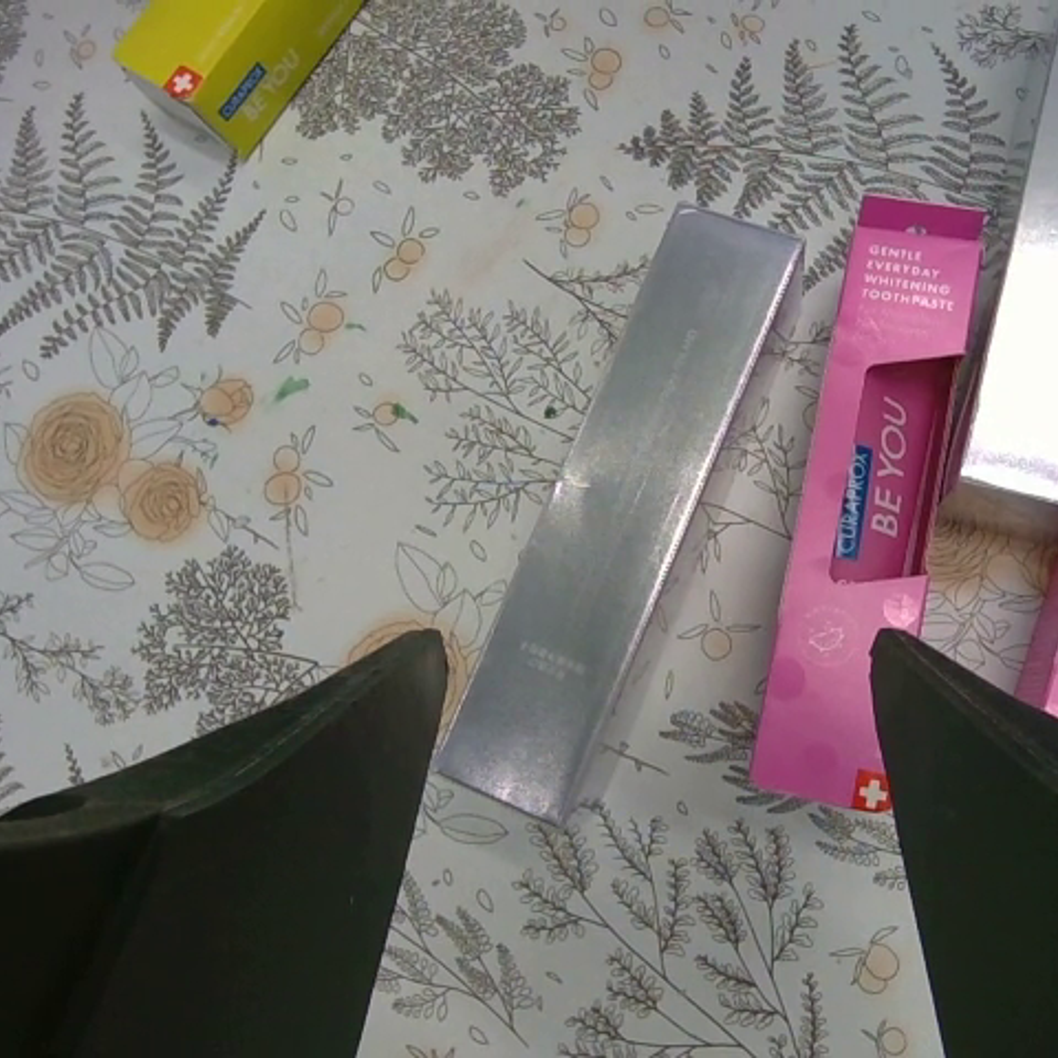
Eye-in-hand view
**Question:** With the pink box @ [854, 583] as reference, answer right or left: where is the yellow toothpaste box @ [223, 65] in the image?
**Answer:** left

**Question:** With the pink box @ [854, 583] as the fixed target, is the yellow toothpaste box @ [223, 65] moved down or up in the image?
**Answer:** down

